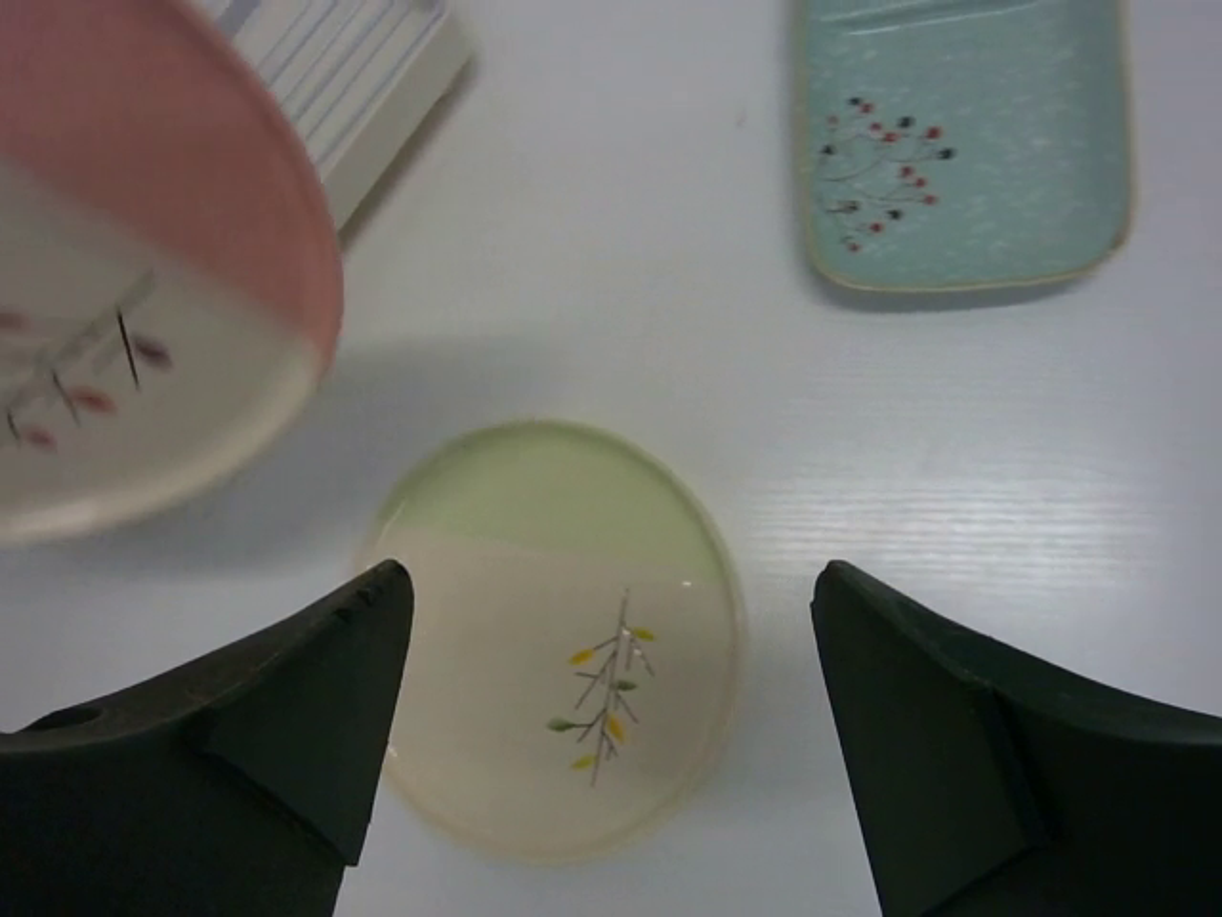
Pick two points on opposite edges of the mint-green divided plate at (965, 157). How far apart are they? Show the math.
Real size ≈ 13.8 cm
Edges: (800, 145), (1129, 145)
Size in the image = 1129 - 800 = 329 px
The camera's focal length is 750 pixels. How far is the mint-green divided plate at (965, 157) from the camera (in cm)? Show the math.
Depth = focal length * real size / size in the image = 750 * 13.8 / 329 = 31.5 cm
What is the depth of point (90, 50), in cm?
15.0
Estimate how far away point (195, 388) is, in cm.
21.8
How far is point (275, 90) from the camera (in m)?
0.450
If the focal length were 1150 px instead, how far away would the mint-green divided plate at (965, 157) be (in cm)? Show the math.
Depth = focal length * real size / size in the image = 1150 * 13.8 / 329 = 48.2 cm
